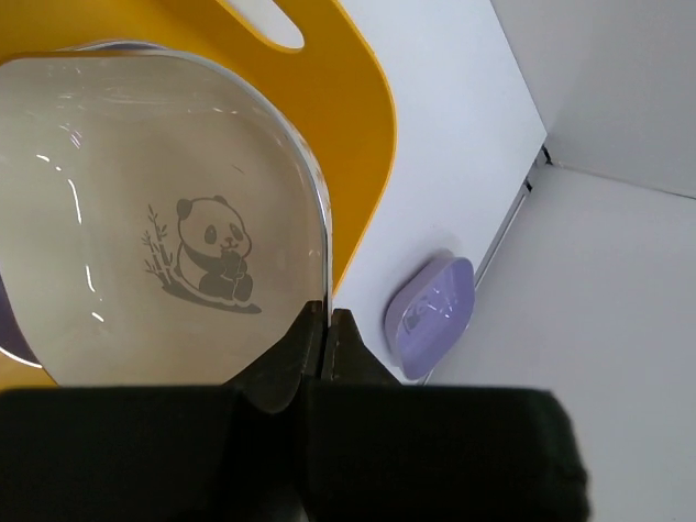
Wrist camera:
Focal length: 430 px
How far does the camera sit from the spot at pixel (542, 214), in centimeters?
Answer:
In this image, the depth of the spot at pixel (542, 214) is roughly 68.4 cm.
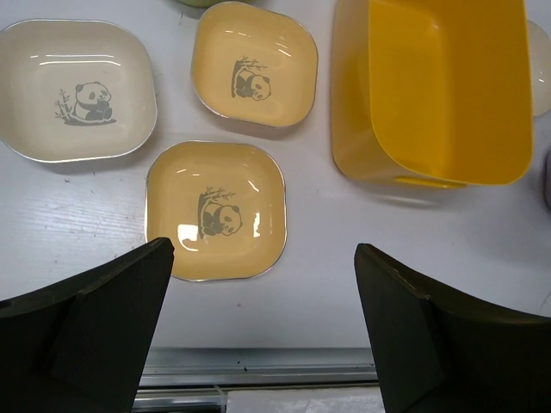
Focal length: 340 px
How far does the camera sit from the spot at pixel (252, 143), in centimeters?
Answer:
In this image, the depth of the spot at pixel (252, 143) is roughly 40.0 cm.
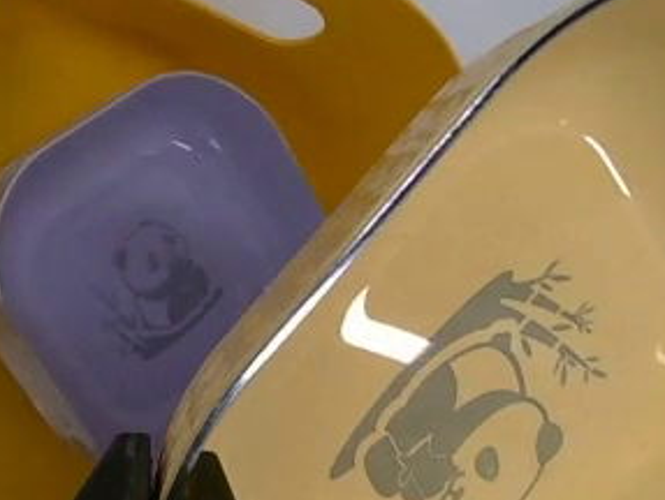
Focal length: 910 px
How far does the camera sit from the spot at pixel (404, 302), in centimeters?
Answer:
In this image, the depth of the spot at pixel (404, 302) is roughly 17.8 cm.
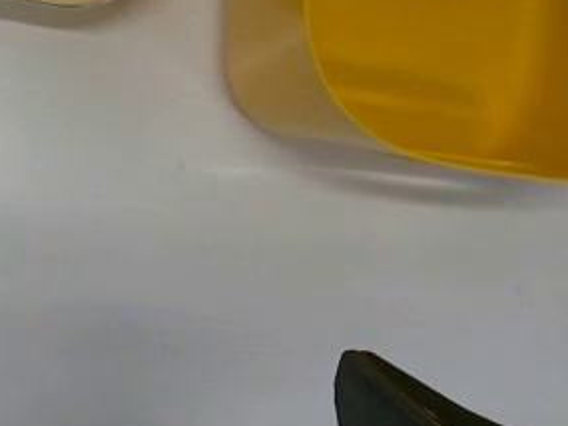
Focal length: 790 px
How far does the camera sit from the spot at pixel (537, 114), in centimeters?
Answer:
In this image, the depth of the spot at pixel (537, 114) is roughly 44.7 cm.
